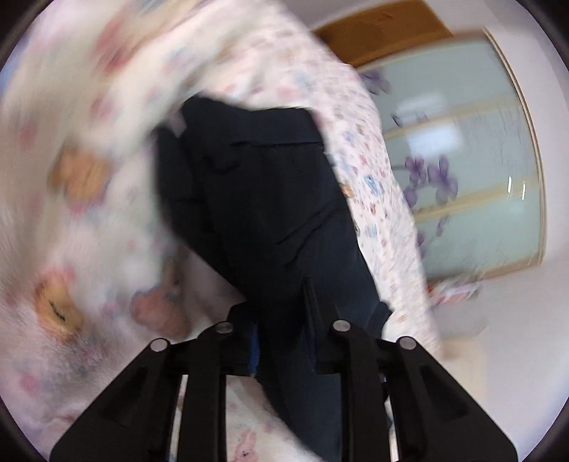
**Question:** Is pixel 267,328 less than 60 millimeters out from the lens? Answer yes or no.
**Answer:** No

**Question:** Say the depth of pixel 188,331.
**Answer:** Maybe 96 millimeters.

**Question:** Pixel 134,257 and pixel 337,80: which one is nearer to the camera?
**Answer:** Closer: pixel 134,257

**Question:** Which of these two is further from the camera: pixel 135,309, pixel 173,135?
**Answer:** I think pixel 173,135.

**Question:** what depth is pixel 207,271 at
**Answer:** That's 113 millimeters.

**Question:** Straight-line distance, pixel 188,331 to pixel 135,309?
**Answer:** About 31 millimeters.

